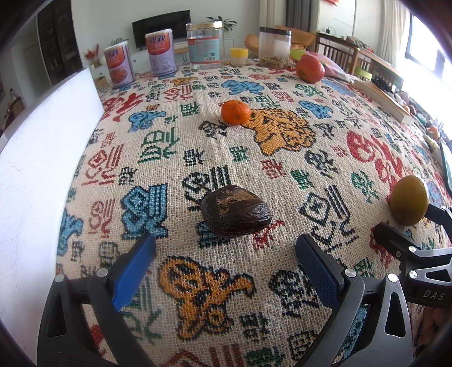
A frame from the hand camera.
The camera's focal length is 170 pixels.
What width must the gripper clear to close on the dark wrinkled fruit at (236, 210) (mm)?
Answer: about 36 millimeters
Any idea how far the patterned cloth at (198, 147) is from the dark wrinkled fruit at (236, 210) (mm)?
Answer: about 96 millimeters
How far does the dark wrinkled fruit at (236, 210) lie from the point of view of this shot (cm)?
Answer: about 10 centimeters
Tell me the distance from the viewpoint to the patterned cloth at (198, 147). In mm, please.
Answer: about 170 millimeters
